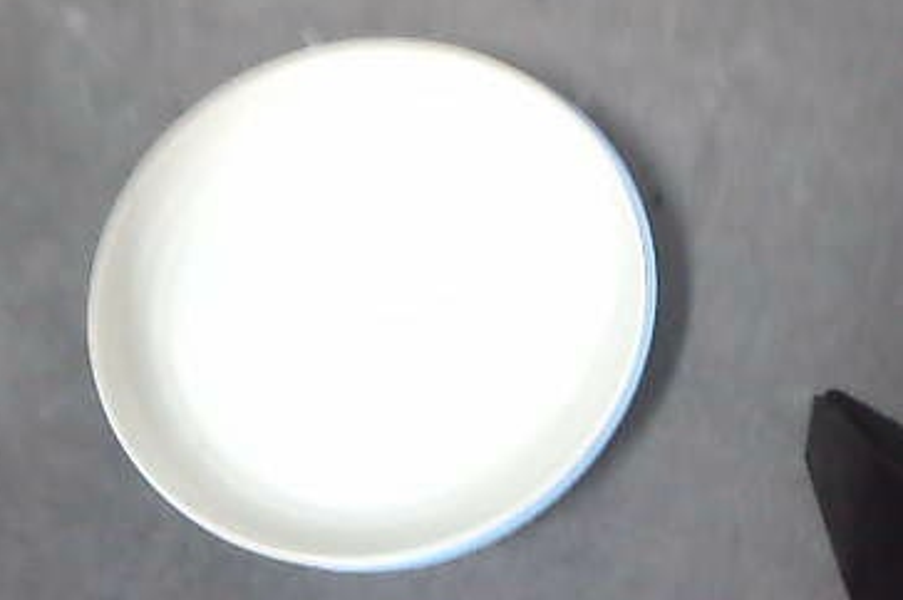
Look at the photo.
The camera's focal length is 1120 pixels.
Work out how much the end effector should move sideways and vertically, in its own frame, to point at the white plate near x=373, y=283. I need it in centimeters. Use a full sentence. The in-plane displacement from the gripper axis to the white plate near x=373, y=283 amounts to 0.9 centimeters to the left and 12.7 centimeters down.
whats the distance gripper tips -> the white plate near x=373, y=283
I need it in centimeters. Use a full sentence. The straight-line distance between the gripper tips and the white plate near x=373, y=283 is 30.7 centimeters.
